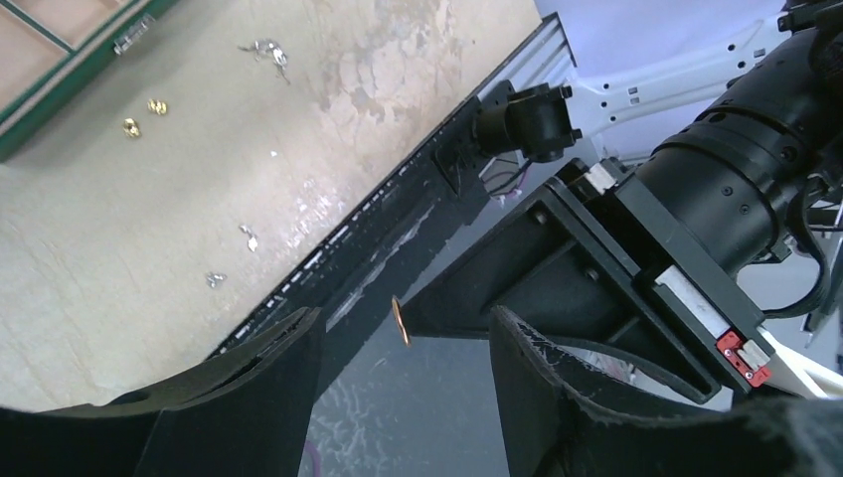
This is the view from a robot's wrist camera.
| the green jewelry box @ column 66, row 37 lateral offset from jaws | left 221 millimeters |
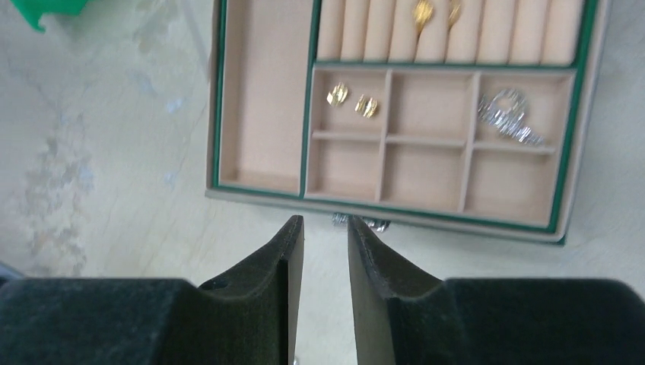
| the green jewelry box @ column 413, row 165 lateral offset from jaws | right 55 millimeters |
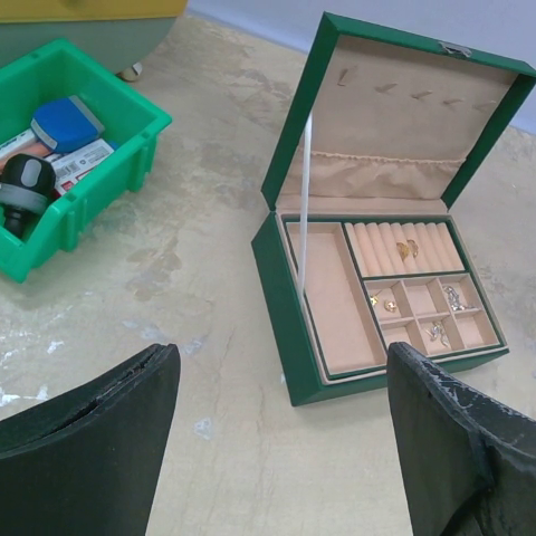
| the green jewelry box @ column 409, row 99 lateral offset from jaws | right 100 millimeters |
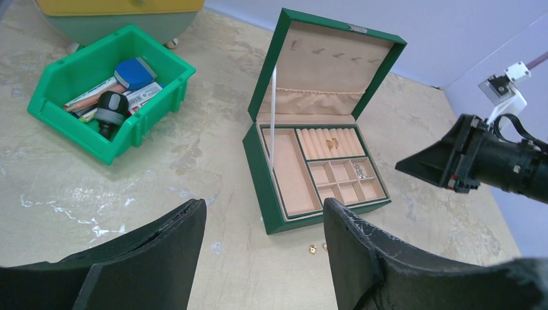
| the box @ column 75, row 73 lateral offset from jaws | left 262 millimeters |
